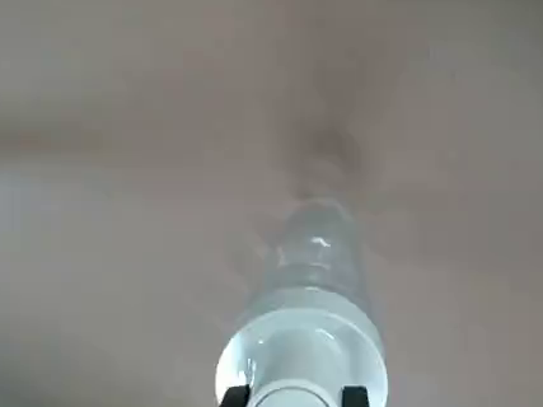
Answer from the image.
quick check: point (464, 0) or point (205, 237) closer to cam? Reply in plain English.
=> Point (464, 0) is the nearer one.
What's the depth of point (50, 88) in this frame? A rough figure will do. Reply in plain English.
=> Roughly 461 mm.
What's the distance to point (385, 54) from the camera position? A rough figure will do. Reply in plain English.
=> Close to 413 mm.
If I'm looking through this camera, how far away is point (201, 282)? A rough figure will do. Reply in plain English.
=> Looks like 465 mm.
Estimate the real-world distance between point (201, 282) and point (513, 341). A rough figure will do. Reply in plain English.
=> Roughly 295 mm in a straight line.
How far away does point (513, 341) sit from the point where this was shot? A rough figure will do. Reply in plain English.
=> It's 428 mm away.
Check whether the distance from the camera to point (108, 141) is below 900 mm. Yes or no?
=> Yes
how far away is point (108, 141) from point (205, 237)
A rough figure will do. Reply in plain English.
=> That's roughly 120 mm.
